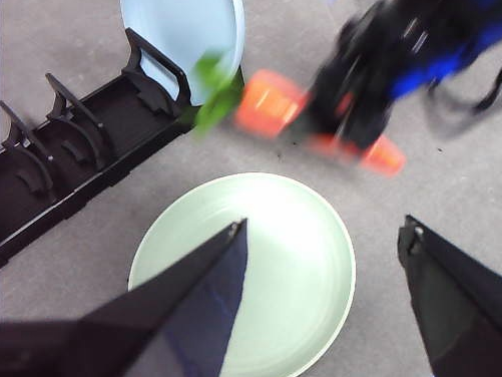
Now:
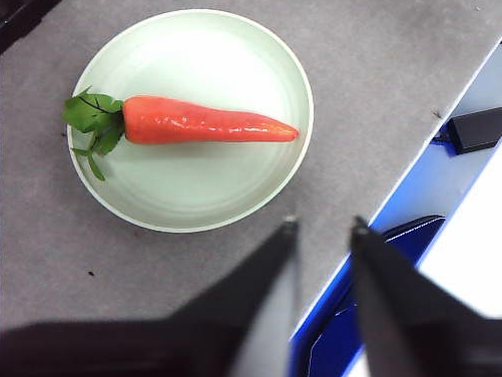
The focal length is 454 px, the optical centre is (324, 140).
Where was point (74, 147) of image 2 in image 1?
hidden
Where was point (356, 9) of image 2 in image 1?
[405, 181]
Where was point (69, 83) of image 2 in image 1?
[141, 231]
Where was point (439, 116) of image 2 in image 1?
hidden
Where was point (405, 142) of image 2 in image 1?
hidden
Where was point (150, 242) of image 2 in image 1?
out of view
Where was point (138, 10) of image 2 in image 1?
[213, 169]
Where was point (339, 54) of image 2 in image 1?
[387, 223]
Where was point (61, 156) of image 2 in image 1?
hidden
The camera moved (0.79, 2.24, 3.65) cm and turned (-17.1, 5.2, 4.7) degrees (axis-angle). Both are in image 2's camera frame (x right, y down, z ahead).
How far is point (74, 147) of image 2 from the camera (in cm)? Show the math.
Same point in image 1: hidden, so can't triangulate
Depth by eye ≈ 36.5 cm
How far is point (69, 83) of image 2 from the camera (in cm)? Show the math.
Same point in image 1: (141, 231)
Lens distortion: small
With the camera's turn undone = (141, 231) rotated by (17.1, -5.2, -4.7) degrees = (98, 112)
Parallax in x = 98 - 69 = 29 px
Pixels from centre = 98 - 324 = -226 px
Depth = (focal length * move right - pixels from centre * move ahead) / parallax = (454 * 0.79 - (-226) * 3.65) / 29 = (358.66 - (-824.9)) / 29 = 1183.56 / 29 = 40.8 cm
